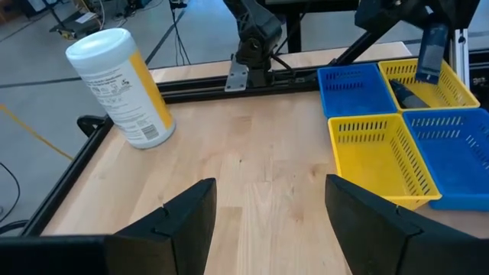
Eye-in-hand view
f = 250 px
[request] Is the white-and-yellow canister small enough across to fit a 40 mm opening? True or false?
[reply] false
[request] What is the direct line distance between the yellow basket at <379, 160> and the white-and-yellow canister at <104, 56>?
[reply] approx. 462 mm
